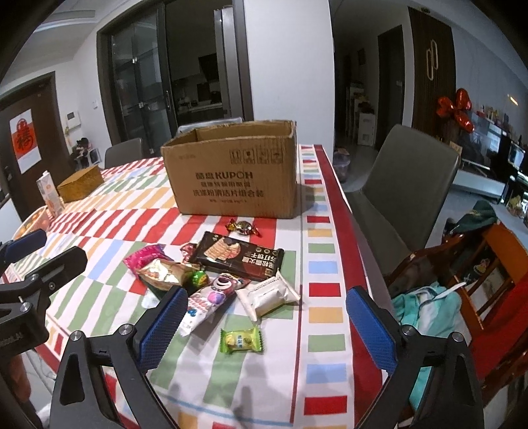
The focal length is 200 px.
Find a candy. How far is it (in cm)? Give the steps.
Location: (243, 227)
Opposite edges: (227, 223), (259, 231)
Size in pixels = √((259 - 227)² + (231 - 223)²) = 33 px
Actual size ≈ 5.6 cm
Depth = focal length × actual size / size in pixels = 200 × 5.6 / 33 = 33.9 cm
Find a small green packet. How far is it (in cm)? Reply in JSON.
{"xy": [250, 338], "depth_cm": 19.0}
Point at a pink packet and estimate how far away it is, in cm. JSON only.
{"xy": [151, 252], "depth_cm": 28.0}
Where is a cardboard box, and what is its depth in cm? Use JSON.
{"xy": [230, 169], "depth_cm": 31.5}
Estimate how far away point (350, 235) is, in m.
0.317
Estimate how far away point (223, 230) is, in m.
0.352
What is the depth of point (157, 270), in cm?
21.0
